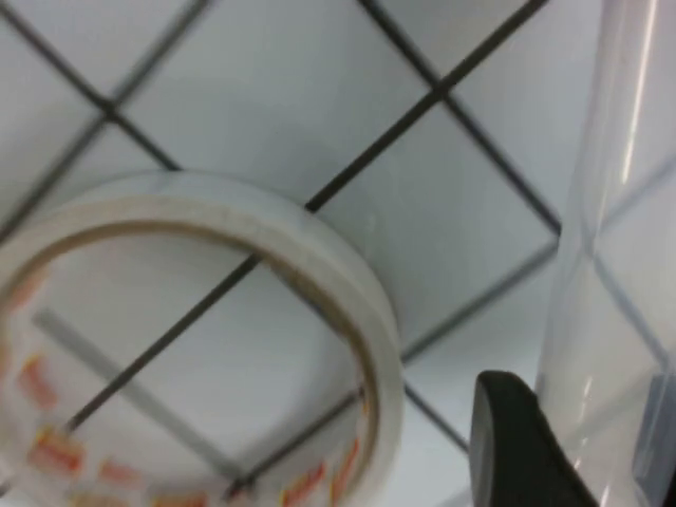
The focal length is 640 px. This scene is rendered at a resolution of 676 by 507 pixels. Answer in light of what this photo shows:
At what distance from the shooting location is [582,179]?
0.122 meters

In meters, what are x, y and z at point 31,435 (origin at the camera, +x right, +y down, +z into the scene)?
(-0.069, 0.039, 0.144)

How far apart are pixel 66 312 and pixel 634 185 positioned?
119 mm

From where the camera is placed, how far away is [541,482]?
0.079 meters

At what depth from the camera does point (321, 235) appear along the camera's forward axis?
123 millimetres

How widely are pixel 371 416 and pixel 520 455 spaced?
0.155 ft

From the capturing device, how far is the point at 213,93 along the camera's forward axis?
12.0 centimetres

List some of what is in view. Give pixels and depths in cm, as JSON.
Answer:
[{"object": "tape roll", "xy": [329, 255], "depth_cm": 11.8}]

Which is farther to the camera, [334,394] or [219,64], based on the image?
[334,394]

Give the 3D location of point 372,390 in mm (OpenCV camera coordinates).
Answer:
(6, 26, 126)

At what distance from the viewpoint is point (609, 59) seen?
113 millimetres

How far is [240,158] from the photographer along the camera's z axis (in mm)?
125

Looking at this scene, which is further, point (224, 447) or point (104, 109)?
point (224, 447)

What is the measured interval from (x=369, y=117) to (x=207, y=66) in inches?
1.22

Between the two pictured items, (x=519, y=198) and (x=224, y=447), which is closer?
(x=519, y=198)

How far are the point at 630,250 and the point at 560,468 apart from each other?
5.9 centimetres

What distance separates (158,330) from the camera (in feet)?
0.468

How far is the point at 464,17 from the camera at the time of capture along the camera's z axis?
0.366ft
